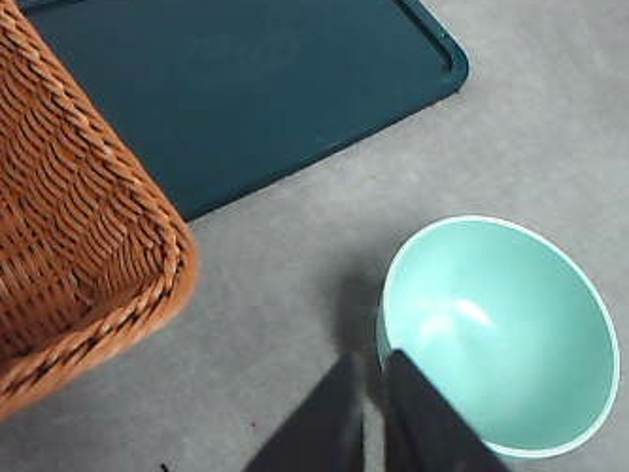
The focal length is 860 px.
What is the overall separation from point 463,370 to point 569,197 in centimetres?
15.4

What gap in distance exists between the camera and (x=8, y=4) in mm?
405

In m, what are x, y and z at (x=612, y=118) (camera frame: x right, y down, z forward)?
(0.207, -0.082, 0.579)

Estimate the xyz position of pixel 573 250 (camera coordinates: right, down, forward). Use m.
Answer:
(0.155, 0.009, 0.508)

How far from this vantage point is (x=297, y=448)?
3.75 inches

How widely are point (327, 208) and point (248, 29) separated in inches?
5.12

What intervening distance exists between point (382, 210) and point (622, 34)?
11.14 inches

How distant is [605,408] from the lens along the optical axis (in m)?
0.385

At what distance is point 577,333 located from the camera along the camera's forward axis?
42.6 cm

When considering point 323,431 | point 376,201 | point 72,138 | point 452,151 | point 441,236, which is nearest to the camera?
point 323,431

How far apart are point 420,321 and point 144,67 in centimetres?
20.8

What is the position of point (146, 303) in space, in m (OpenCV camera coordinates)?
(-0.066, 0.026, 0.346)

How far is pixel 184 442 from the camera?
38.6cm

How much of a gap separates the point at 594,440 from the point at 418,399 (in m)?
0.374

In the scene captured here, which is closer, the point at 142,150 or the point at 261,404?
the point at 261,404

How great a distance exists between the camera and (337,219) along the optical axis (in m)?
0.470

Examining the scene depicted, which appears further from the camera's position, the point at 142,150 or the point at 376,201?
the point at 376,201

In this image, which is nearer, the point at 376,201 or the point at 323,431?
the point at 323,431

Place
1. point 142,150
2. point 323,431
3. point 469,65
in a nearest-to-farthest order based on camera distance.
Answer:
point 323,431 < point 142,150 < point 469,65

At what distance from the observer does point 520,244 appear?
0.436 meters

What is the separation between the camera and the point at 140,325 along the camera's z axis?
1.122 ft

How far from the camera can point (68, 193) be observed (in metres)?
0.391

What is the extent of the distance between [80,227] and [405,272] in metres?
0.153
